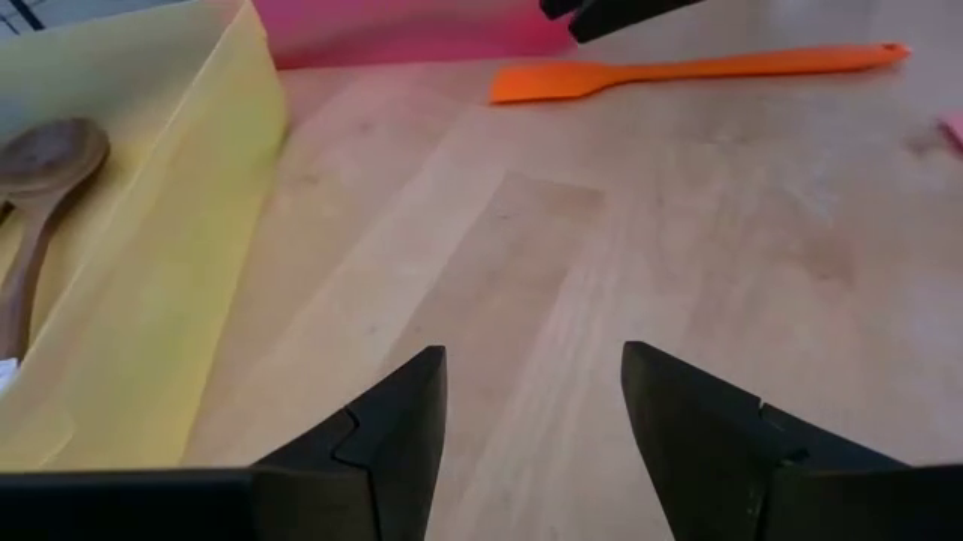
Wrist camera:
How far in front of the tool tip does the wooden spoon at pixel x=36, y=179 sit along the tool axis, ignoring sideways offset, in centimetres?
16.9 centimetres.
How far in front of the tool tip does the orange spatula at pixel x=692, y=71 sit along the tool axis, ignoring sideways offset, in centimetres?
18.4 centimetres.
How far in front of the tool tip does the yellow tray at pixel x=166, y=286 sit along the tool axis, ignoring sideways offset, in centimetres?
5.8 centimetres.
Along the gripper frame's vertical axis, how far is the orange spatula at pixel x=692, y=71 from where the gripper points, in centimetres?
Up: 7.0 centimetres.
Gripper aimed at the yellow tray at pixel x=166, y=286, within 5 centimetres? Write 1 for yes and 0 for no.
0
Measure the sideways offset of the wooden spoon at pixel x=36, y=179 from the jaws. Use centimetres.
Left: 25.7 centimetres.
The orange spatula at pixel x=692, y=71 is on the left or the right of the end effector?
Right.
